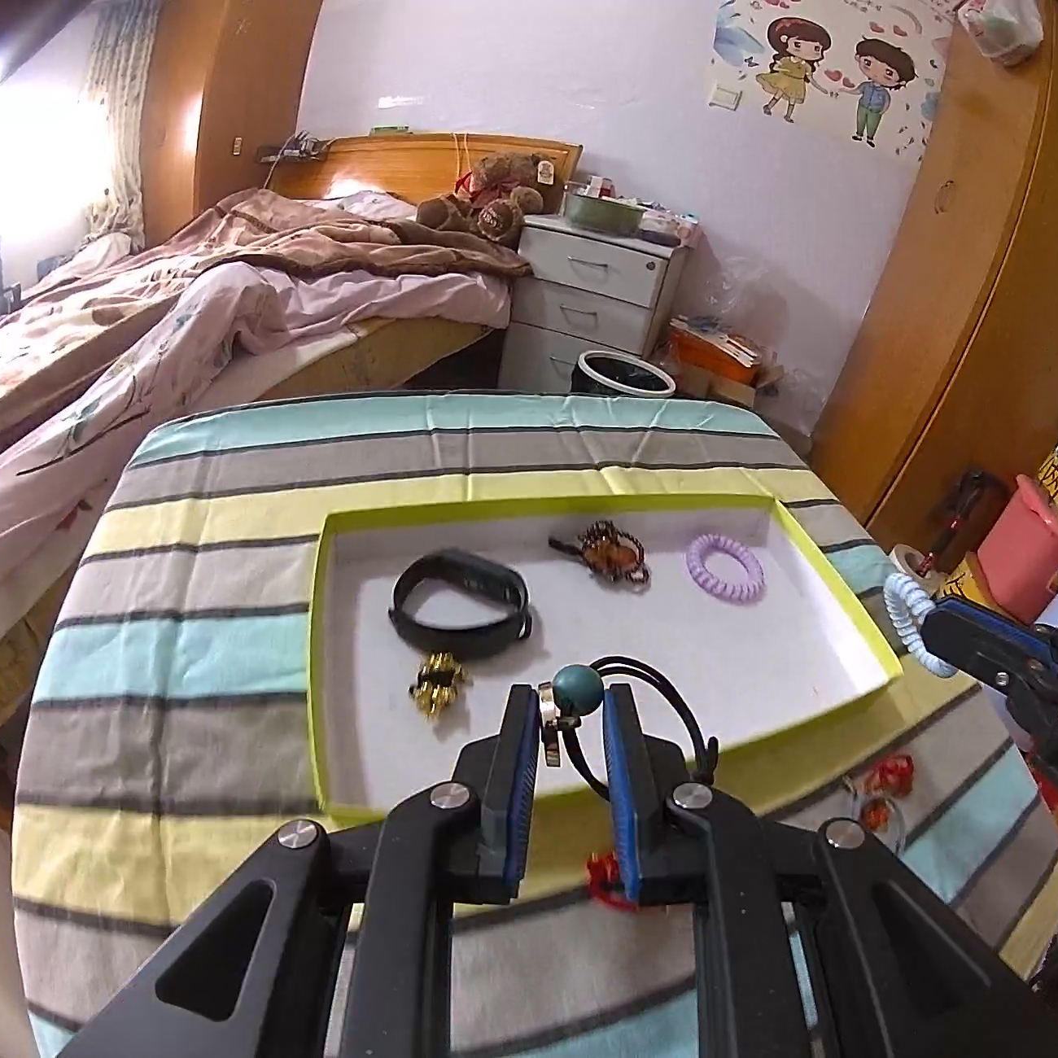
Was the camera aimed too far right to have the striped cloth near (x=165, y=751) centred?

yes

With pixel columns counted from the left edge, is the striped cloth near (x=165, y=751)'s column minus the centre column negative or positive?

negative

